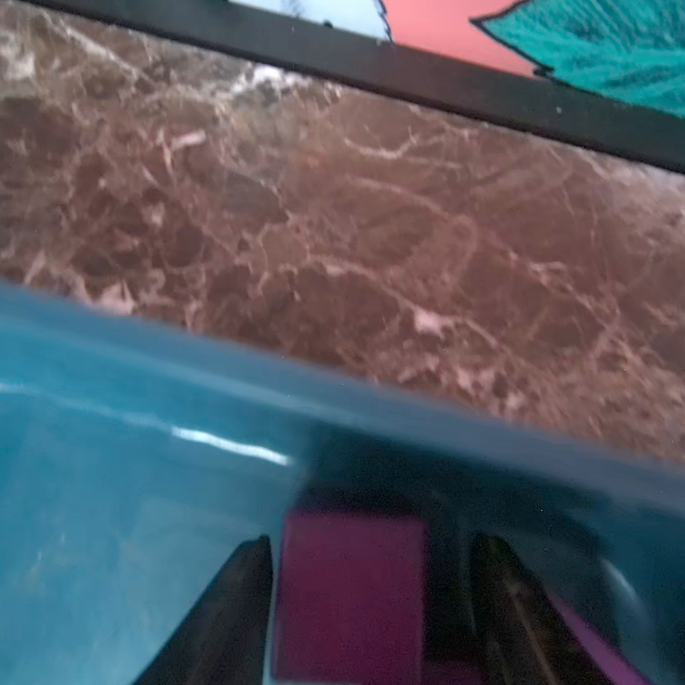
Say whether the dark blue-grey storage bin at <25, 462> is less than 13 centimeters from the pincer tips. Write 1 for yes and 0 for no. 1
